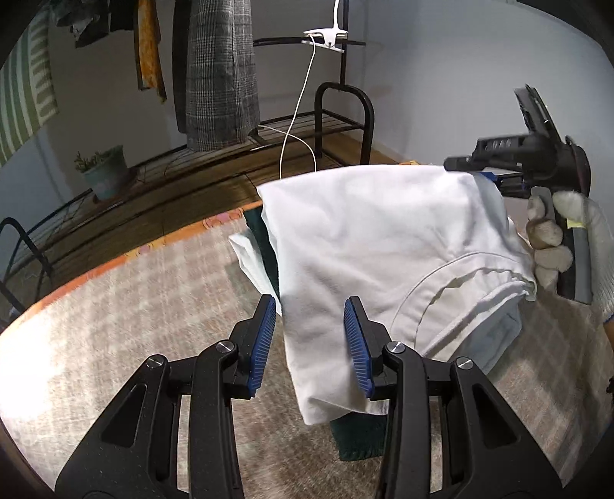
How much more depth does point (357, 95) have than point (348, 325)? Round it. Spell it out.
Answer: Fifty-eight centimetres
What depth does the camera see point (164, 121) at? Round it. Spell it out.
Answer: Ninety centimetres
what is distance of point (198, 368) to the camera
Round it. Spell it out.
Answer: Six centimetres
